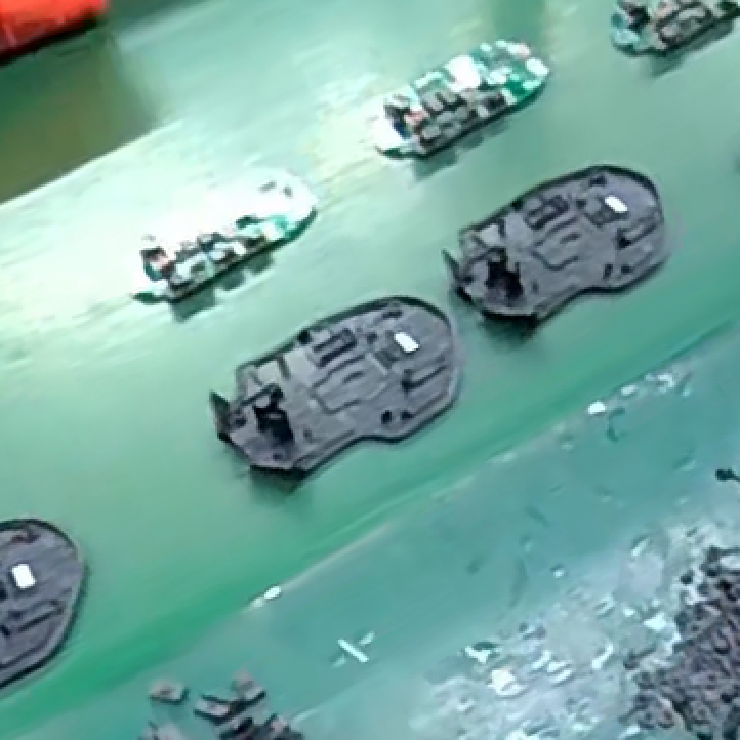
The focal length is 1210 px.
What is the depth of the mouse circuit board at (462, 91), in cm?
63.4
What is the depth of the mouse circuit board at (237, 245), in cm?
59.1
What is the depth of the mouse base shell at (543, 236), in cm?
58.1
